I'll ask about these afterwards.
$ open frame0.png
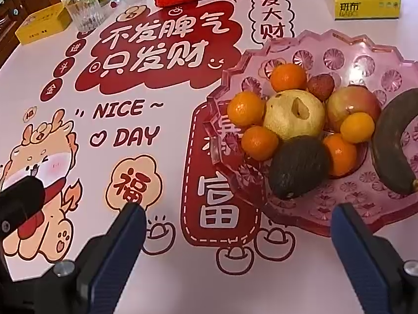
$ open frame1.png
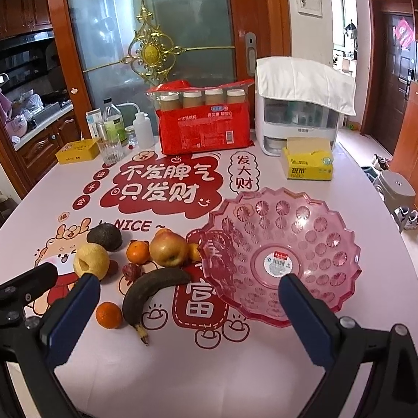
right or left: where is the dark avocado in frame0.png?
Right
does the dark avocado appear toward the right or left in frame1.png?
Left
